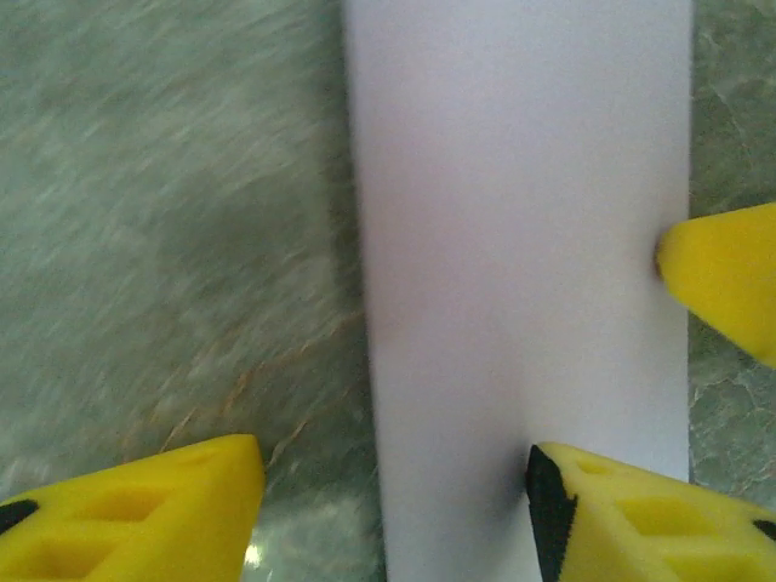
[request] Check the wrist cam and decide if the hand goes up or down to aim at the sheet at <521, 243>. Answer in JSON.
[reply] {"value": "up"}
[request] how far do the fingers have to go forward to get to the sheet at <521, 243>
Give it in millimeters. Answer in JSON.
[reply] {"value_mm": 32}
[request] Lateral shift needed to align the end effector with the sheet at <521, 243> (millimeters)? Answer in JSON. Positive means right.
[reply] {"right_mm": 30}
